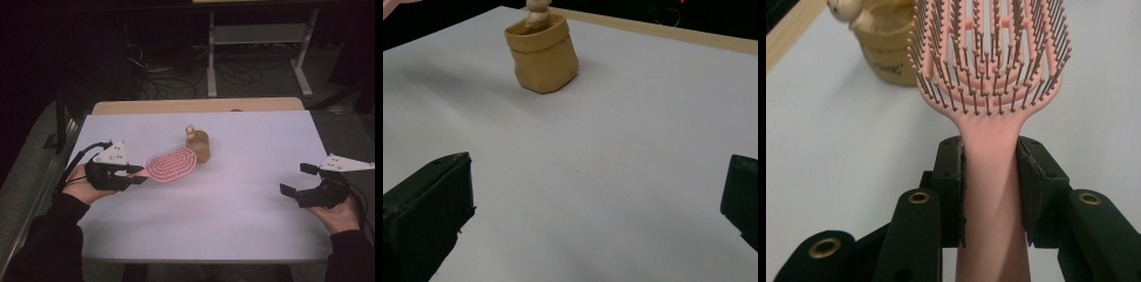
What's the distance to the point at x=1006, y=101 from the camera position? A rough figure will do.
9 centimetres.

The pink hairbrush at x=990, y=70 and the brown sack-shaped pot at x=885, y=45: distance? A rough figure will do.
17 centimetres.

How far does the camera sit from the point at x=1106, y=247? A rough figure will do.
5 centimetres.

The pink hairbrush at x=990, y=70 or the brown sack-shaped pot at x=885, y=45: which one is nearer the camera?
The pink hairbrush.

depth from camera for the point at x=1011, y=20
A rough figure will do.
10 centimetres.

